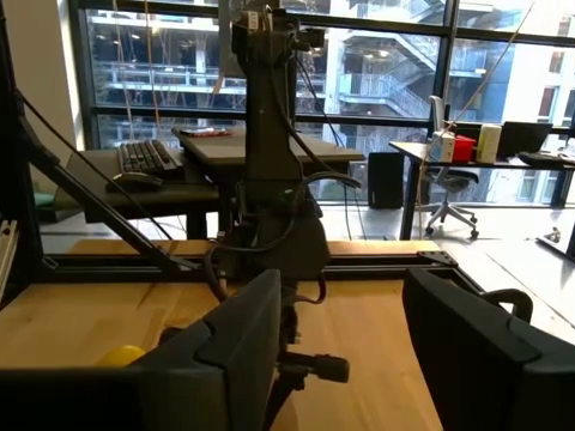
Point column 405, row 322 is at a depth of 56.7 cm.
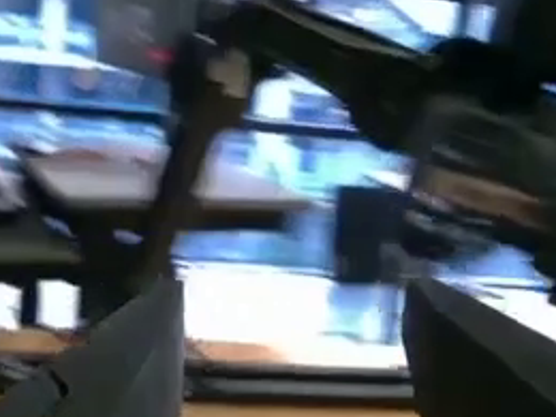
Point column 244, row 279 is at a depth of 373.0 cm.
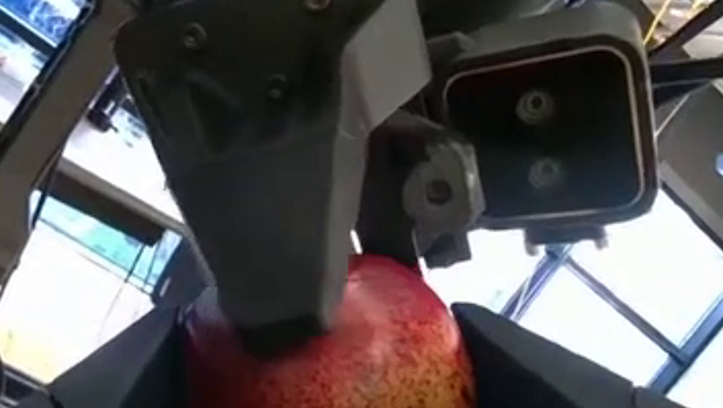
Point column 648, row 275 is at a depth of 470.2 cm.
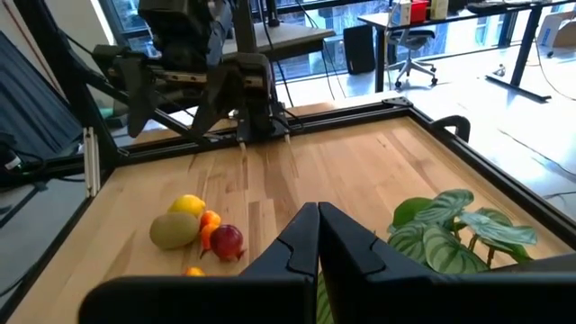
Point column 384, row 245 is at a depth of 7.1 cm.
